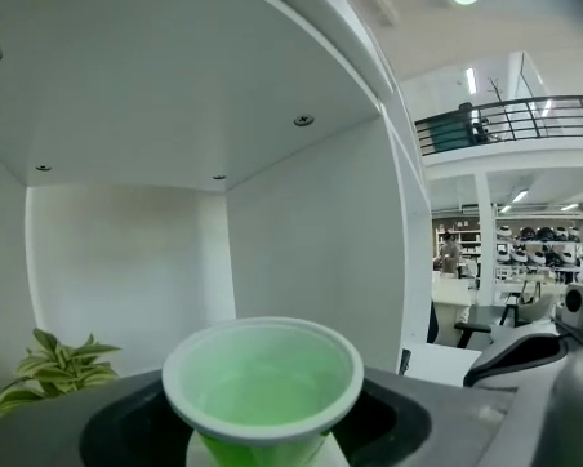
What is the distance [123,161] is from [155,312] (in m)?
0.207

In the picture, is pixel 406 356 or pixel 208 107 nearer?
pixel 208 107

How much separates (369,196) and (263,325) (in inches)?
4.44

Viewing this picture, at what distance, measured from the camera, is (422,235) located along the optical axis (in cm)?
68.4

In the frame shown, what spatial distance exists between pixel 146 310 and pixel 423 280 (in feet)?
2.770

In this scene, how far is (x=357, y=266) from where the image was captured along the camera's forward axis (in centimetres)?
14.3

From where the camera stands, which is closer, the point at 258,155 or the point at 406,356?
the point at 258,155

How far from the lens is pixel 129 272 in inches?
8.02

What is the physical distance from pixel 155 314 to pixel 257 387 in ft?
0.706

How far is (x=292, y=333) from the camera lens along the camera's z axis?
0.101m

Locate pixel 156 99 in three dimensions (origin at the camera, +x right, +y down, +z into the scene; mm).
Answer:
(-69, -78, 84)

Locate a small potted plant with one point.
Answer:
(54,368)

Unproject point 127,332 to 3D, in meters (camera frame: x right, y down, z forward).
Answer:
(-0.224, 0.130, 0.185)

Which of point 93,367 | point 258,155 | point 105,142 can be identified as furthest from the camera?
point 258,155

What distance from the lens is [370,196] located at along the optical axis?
0.139m

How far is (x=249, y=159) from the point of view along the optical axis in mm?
181

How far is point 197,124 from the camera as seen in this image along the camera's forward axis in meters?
0.116

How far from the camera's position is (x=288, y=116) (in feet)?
0.420
